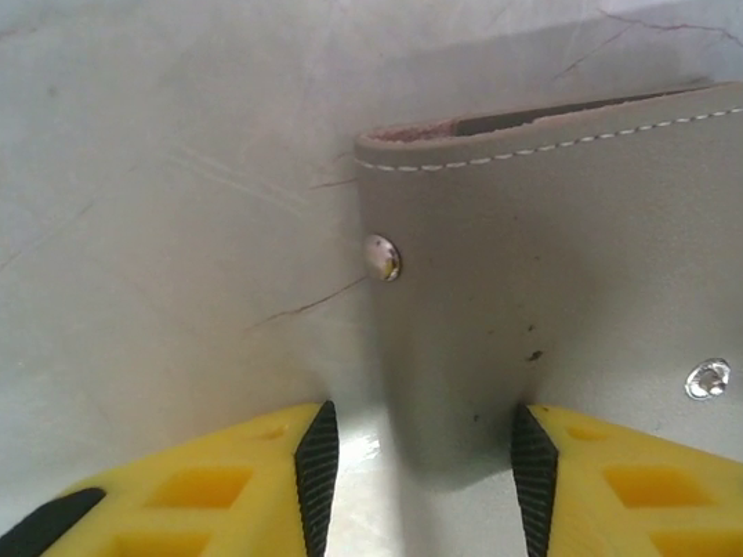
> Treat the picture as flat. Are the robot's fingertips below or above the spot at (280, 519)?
above
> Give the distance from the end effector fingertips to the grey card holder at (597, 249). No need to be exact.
~4 cm
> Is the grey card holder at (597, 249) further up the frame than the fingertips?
yes
